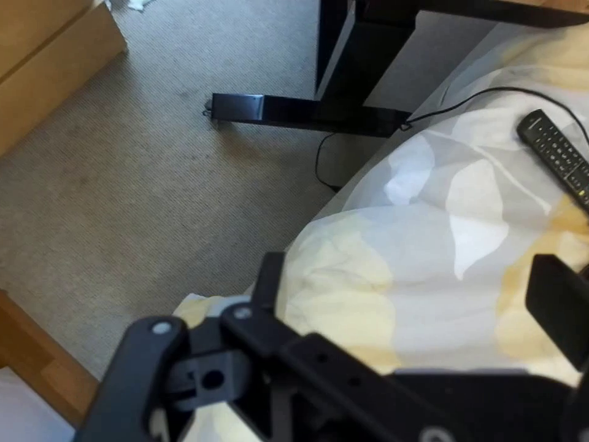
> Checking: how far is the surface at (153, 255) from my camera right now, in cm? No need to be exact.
roughly 124 cm
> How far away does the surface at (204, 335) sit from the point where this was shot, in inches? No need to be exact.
roughly 5 in
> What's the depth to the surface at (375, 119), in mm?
roughly 1218 mm
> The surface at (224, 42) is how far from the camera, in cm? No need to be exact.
roughly 132 cm
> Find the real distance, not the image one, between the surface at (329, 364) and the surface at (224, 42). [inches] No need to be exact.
roughly 54 in
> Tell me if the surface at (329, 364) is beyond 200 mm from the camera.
no
